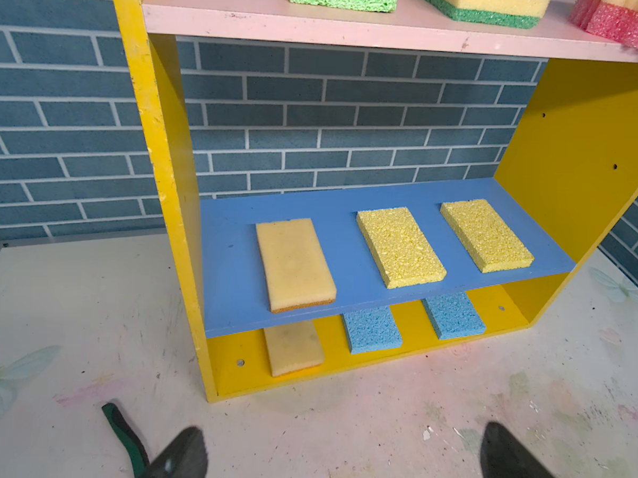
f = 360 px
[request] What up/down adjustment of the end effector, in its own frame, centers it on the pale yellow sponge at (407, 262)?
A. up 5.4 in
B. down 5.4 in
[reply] B. down 5.4 in
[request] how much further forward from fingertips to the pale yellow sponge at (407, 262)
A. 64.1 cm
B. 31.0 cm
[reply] B. 31.0 cm
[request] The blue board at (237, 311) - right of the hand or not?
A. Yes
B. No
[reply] B. No
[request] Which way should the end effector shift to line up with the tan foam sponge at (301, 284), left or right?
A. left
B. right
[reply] A. left
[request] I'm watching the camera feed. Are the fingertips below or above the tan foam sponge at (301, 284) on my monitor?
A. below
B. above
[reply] A. below
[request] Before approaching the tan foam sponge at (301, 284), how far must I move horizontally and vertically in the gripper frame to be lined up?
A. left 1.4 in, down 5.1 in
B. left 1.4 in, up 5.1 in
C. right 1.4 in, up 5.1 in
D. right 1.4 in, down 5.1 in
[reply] A. left 1.4 in, down 5.1 in
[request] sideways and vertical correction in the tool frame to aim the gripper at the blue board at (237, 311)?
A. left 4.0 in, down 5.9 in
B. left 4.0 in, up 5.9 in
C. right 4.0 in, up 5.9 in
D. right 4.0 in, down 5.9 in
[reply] A. left 4.0 in, down 5.9 in
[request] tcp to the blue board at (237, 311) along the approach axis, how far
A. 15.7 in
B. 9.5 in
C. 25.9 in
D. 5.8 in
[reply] B. 9.5 in
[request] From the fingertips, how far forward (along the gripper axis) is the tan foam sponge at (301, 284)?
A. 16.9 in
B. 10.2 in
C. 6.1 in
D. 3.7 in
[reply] B. 10.2 in
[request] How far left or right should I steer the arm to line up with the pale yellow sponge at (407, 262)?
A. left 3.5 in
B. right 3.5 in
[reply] B. right 3.5 in
